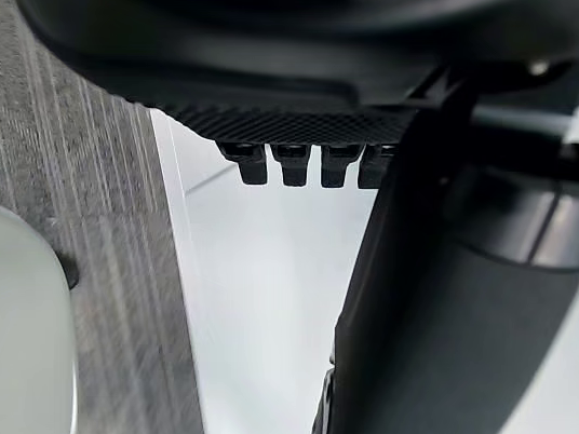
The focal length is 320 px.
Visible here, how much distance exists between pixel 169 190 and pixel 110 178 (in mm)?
91

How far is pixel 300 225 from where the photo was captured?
0.28 meters

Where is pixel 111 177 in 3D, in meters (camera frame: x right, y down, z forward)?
(-0.297, -0.065, 0.568)

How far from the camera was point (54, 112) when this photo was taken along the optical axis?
537 millimetres

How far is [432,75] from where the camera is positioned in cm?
4.4

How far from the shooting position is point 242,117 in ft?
0.24

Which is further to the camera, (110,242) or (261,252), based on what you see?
(110,242)

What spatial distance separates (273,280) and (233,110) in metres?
0.28

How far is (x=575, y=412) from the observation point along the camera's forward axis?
0.417 ft

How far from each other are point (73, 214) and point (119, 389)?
0.30 meters

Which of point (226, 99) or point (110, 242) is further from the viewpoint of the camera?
point (110, 242)

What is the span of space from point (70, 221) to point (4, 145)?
0.447ft

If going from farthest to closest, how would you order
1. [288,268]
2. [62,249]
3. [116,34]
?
[62,249] → [288,268] → [116,34]

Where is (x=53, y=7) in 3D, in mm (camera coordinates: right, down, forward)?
(-29, -26, 42)

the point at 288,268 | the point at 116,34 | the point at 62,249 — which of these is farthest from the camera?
the point at 62,249

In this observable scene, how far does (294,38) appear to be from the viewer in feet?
0.13

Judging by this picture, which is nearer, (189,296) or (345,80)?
(345,80)

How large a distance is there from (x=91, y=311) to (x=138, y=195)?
20.5 cm

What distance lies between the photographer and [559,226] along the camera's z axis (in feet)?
0.11

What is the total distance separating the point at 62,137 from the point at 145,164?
0.12 meters

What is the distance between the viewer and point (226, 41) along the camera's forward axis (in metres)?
0.04

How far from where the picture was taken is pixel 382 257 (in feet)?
0.14

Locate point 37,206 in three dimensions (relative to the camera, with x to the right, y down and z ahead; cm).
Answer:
(-37.8, -1.4, 51.0)
